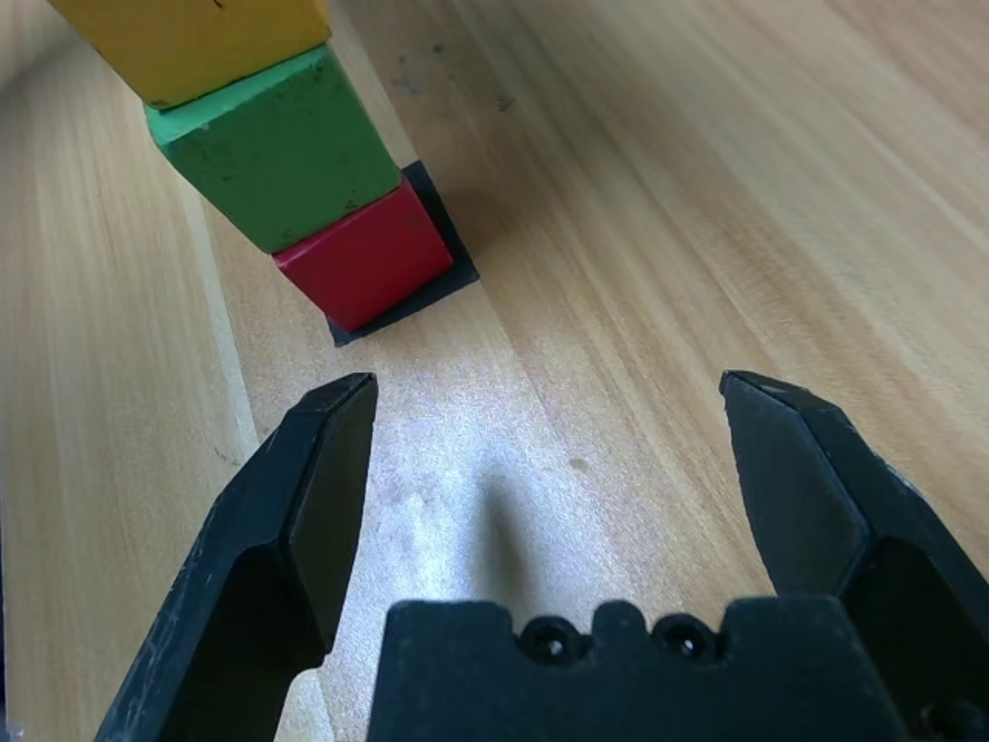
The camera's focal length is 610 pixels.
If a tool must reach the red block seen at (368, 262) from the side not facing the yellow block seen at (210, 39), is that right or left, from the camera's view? right
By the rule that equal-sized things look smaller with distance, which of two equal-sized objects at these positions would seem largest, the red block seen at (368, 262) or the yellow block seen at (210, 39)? the yellow block
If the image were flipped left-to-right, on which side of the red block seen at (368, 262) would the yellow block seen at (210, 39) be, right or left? right
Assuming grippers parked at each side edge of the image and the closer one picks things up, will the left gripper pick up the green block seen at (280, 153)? yes
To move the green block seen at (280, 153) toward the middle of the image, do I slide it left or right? right
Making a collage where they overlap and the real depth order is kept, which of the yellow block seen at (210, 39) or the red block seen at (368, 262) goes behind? the red block
